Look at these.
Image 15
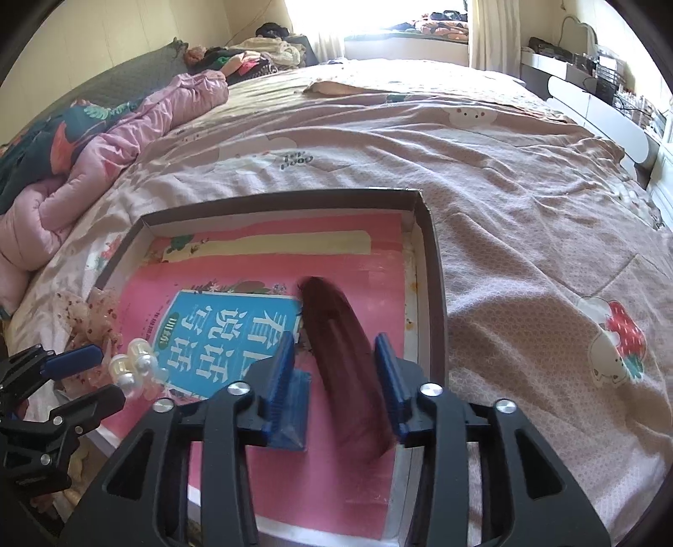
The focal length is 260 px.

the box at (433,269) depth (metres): 0.14
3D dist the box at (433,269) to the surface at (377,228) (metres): 0.07
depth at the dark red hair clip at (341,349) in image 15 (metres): 0.14
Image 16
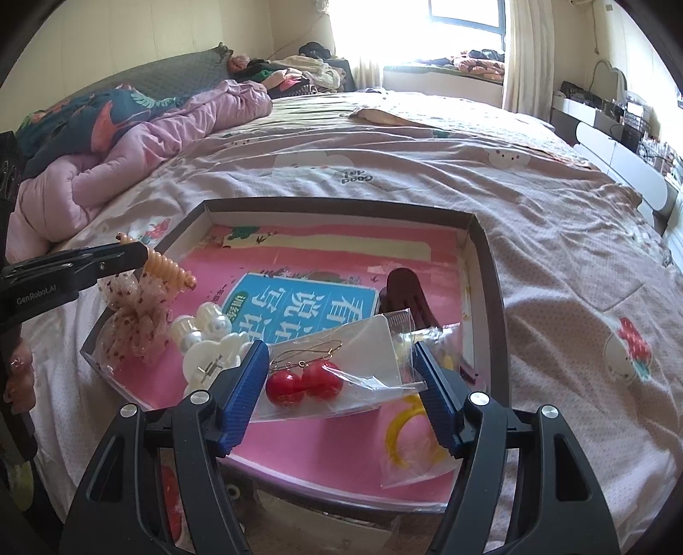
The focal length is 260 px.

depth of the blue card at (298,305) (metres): 0.20
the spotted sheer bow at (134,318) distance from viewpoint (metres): 0.17
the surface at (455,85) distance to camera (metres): 1.82
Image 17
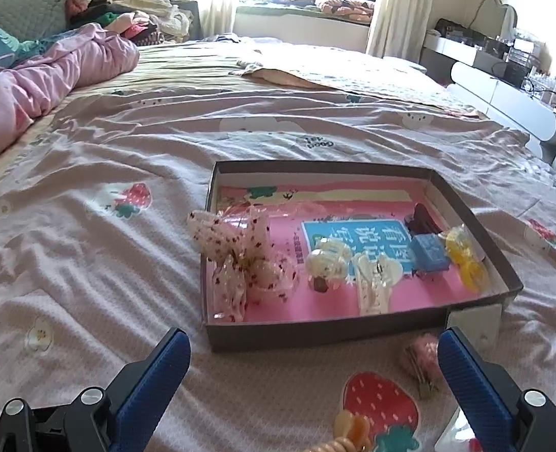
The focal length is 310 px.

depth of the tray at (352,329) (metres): 0.22
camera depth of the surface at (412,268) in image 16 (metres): 0.22
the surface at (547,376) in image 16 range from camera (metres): 0.13
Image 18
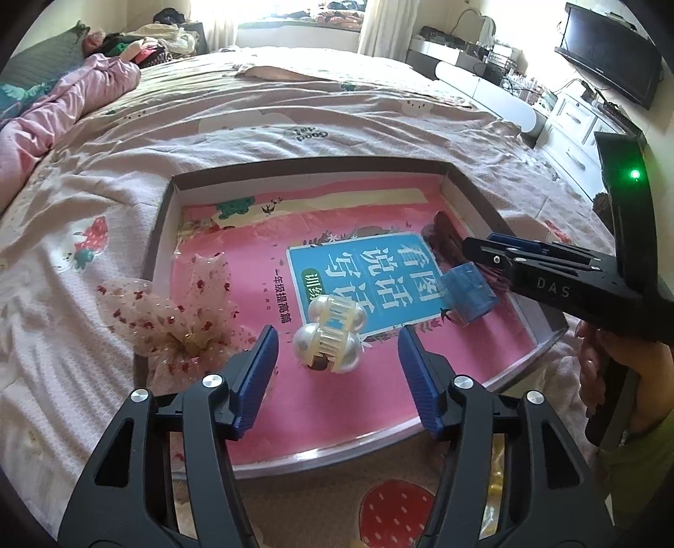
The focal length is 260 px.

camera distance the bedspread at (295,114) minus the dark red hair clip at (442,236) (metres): 0.13
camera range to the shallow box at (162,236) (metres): 0.16
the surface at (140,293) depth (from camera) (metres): 0.10
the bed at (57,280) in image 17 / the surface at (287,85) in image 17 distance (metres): 0.75
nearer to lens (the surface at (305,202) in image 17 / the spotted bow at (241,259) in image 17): spotted bow at (241,259) in image 17
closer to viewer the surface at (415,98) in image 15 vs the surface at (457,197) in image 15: surface at (457,197) in image 15
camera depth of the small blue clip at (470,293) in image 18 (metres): 0.17
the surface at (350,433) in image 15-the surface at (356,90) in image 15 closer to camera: surface at (350,433) in image 15
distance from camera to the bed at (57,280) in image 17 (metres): 0.25
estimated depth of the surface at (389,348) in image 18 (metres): 0.16
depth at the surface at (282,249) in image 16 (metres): 0.25
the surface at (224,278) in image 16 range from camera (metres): 0.23
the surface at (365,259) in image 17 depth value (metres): 0.26
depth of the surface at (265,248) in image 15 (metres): 0.21
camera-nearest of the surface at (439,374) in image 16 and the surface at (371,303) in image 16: surface at (439,374) in image 16
